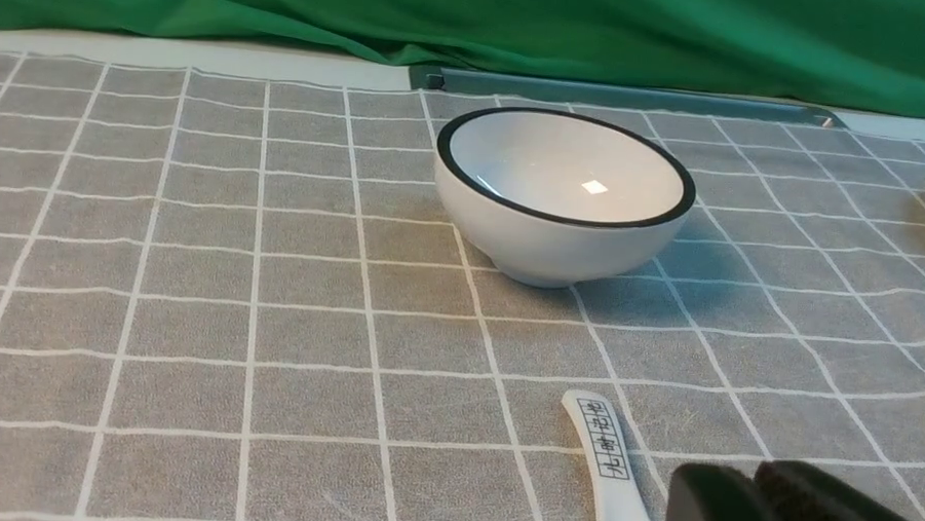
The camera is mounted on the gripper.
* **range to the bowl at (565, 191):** 44.7 centimetres
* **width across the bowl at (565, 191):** 11.0 centimetres
